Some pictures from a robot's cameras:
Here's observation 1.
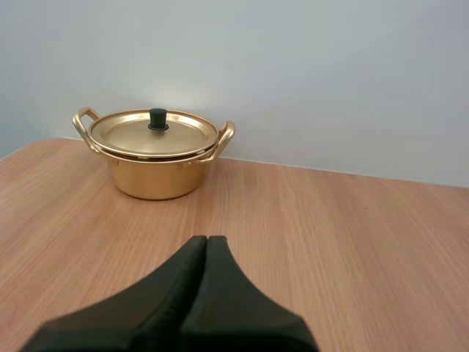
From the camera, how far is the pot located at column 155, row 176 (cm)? 34.5 cm
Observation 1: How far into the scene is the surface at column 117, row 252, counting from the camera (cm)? 29.2 cm
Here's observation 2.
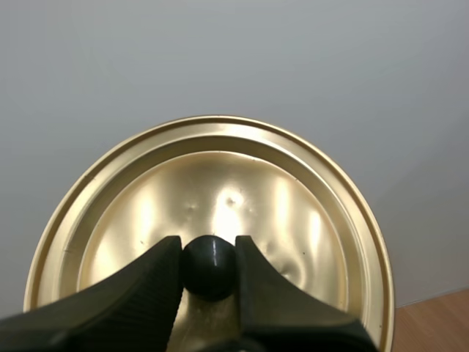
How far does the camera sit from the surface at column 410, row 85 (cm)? 42.8 cm
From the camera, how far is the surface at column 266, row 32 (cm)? 37.3 cm
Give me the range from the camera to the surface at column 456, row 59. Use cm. 42.0 cm
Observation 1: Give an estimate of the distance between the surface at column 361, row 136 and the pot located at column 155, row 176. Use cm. 33.8 cm
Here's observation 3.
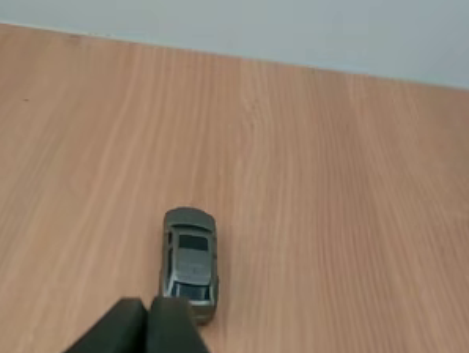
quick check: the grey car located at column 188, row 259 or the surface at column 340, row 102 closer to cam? The grey car located at column 188, row 259
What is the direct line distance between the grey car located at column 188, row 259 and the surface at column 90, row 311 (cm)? 4.9 cm
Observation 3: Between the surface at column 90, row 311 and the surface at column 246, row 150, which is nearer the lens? The surface at column 90, row 311
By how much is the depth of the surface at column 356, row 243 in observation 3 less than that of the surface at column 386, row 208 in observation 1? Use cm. 8.9 cm
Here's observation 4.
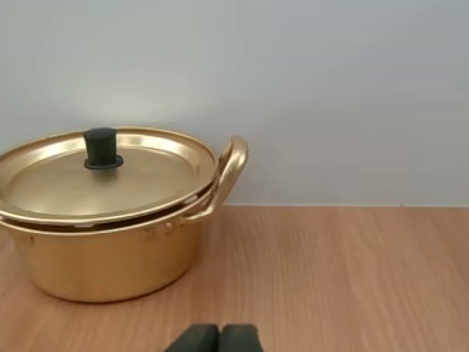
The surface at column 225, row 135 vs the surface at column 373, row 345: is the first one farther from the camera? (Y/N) Y
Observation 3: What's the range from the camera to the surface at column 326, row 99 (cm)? 45.1 cm
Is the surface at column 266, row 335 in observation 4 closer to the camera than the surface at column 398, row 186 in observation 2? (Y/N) Y
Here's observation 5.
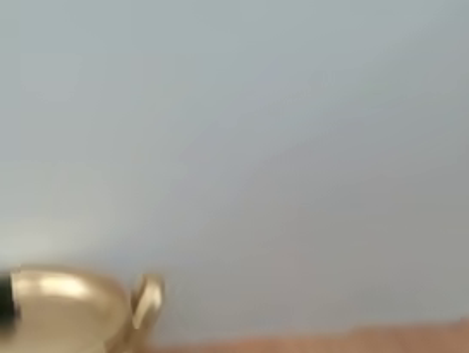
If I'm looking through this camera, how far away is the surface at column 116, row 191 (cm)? 47.5 cm
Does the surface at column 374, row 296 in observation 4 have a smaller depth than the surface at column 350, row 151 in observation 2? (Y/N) Y
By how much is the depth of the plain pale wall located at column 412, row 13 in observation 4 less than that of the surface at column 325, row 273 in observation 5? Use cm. 7.8 cm
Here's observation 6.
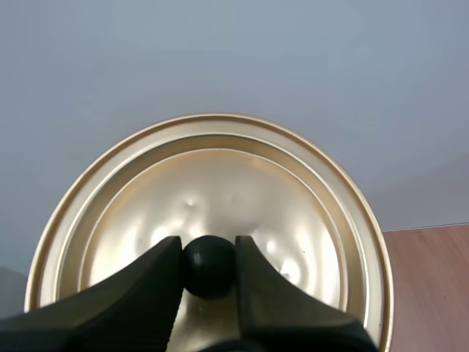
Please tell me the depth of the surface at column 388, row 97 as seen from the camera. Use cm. 22.2 cm
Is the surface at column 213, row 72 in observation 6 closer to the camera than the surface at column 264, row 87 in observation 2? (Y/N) Y
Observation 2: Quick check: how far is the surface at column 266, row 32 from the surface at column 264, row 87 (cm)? 7.0 cm
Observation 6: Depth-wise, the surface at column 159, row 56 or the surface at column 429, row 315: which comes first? The surface at column 159, row 56
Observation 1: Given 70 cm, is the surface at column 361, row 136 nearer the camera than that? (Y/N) Y
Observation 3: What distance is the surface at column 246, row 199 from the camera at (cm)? 34.8 cm
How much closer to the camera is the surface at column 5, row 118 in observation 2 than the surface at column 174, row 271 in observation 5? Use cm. 11.5 cm
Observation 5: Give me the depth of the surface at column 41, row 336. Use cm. 37.6 cm
